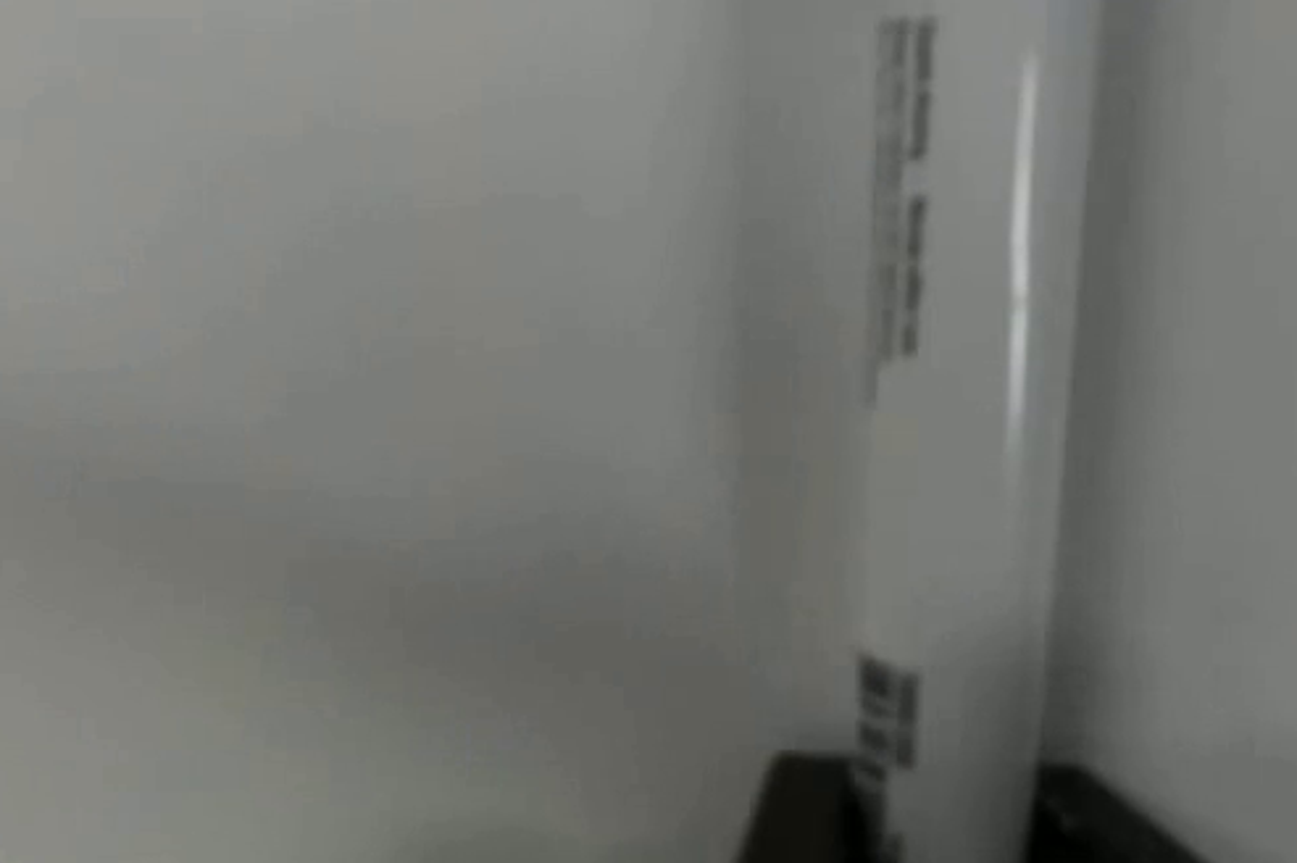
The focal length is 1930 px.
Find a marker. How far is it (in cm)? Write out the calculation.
Location: (937, 411)
Edge pixels: (867, 358), (1070, 366)
Span in the image = sqrt((1070 - 867)**2 + (366 - 358)**2) = 203 px
Physical span ~ 1.5 cm
Distance from the camera = focal length * physical span / span in the image = 1930 * 1.5 / 203 = 14.3 cm
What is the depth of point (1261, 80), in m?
0.150
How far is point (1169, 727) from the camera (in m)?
0.166
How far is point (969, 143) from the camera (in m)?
0.138
